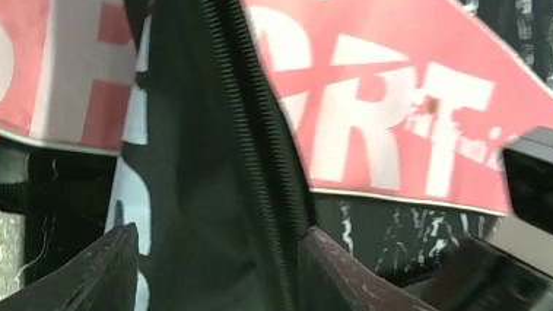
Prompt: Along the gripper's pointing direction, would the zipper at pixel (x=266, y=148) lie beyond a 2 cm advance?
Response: yes

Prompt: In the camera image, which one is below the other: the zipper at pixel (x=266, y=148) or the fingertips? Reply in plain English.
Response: The fingertips appear below the zipper at pixel (x=266, y=148) in the camera image.

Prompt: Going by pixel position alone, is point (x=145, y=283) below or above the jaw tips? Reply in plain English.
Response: In the picture, point (x=145, y=283) is below the jaw tips.

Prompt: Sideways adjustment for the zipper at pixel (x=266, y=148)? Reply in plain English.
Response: The off-center distance of the zipper at pixel (x=266, y=148) from the gripper centerline is 1.6 cm right.

